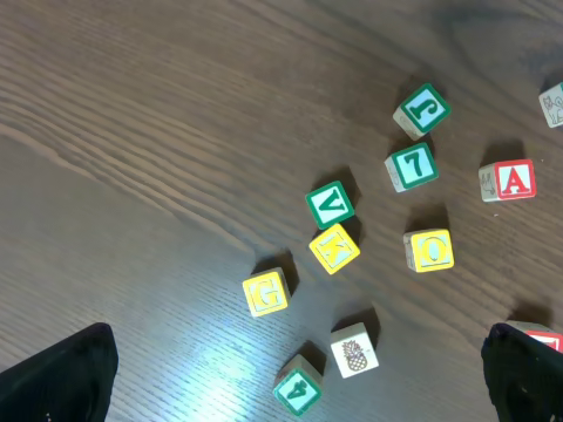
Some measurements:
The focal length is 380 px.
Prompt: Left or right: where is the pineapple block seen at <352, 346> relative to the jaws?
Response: My answer: right.

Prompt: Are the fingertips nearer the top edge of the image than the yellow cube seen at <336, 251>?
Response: No.

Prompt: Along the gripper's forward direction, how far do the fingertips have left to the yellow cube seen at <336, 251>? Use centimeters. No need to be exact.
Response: Close to 18 cm.

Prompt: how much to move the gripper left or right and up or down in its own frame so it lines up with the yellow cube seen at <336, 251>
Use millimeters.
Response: You'd move 32 mm right and 88 mm down.

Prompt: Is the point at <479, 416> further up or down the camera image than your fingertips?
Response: The point at <479, 416> is further down in the camera image.

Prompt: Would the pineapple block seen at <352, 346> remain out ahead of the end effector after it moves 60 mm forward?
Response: Yes

